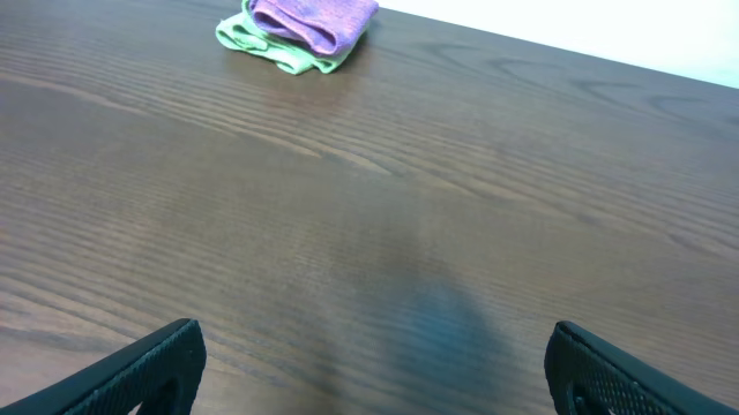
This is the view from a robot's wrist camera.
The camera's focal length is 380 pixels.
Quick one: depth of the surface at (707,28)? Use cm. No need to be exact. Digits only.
50
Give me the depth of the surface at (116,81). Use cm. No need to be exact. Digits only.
35
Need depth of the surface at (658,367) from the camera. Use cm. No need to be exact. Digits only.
23
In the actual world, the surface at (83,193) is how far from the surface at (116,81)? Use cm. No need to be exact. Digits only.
15
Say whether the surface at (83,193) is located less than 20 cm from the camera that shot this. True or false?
false
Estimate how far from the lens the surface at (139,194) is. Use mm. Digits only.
267
